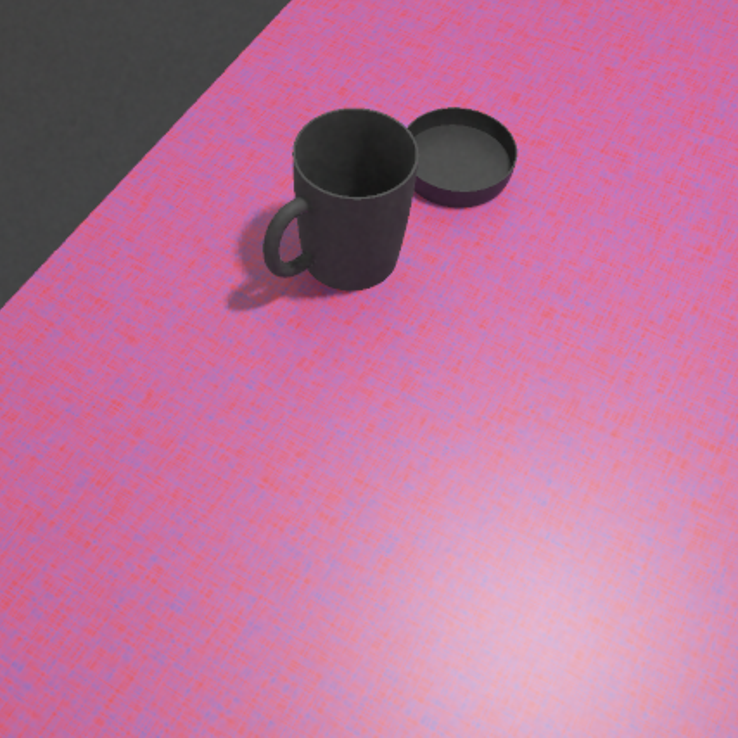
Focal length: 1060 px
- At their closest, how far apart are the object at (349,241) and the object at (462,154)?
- 3 centimetres
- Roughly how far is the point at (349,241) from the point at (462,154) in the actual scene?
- 16 centimetres
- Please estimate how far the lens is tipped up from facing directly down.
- 33 deg
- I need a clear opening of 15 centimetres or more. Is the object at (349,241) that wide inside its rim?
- No
